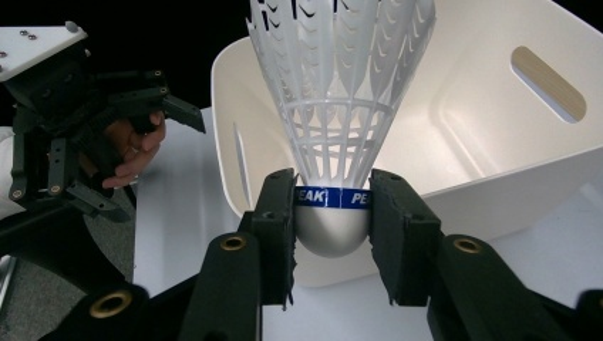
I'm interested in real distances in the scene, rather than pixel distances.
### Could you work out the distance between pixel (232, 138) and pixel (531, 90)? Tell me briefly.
Pixel (232, 138) and pixel (531, 90) sit about 25.6cm from each other.

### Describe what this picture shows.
A black gripper holds a white shuttlecock with a blue band over a white bin on a pale table, while a person's hand holds another gripper at the left.

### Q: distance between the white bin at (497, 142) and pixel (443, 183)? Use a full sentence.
distance from the white bin at (497, 142) to pixel (443, 183) is roughly 6.7cm

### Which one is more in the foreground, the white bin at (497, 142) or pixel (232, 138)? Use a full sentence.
Of the white bin at (497, 142) and pixel (232, 138), nearest the camera position is pixel (232, 138).

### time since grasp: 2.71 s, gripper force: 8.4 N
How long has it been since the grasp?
2.71 s

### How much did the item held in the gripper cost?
Can't tell from the photo.

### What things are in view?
Shuttlecock, white bin, two black grippers, a hand, table

